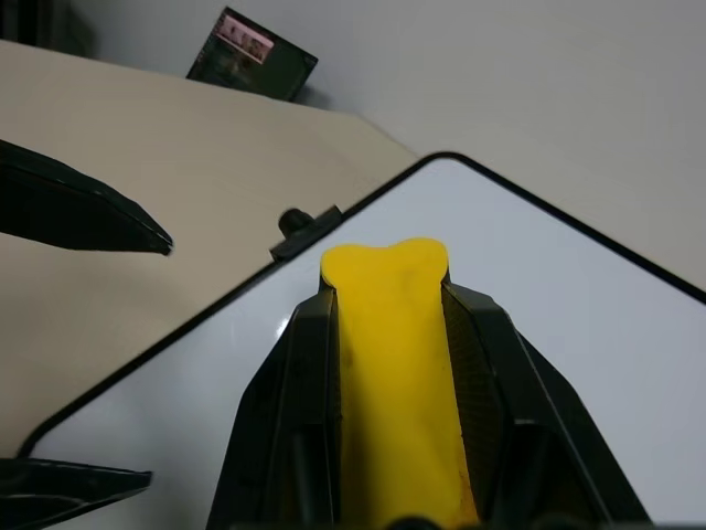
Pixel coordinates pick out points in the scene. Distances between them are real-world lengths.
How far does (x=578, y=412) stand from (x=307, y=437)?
0.040 meters

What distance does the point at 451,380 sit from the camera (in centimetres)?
9.2

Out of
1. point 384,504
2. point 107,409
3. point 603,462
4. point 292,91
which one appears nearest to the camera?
point 603,462

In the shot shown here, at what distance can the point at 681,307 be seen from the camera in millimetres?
136

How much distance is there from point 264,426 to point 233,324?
0.092m

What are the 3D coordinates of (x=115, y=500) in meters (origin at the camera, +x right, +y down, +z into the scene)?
(-0.058, 0.058, 0.106)

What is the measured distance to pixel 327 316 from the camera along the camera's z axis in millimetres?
85

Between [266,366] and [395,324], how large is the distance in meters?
0.036

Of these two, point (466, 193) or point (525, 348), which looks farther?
point (466, 193)

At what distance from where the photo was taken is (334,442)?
0.065 metres

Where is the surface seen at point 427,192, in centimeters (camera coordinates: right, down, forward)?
(3.2, -3.0, 17.8)

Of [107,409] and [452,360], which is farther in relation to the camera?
[107,409]

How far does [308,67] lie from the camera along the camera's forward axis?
80.0 centimetres

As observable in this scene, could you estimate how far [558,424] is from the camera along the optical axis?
62 millimetres

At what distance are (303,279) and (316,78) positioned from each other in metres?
0.781

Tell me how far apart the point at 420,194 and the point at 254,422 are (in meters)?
0.133

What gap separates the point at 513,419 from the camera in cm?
6.2

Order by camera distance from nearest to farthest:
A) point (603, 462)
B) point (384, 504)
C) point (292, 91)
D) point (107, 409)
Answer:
point (603, 462) → point (384, 504) → point (107, 409) → point (292, 91)

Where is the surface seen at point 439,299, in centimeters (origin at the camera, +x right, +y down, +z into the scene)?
(2.2, 0.8, 10.4)

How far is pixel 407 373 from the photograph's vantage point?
93mm

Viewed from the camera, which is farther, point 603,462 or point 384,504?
point 384,504

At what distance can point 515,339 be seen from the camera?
0.075 metres
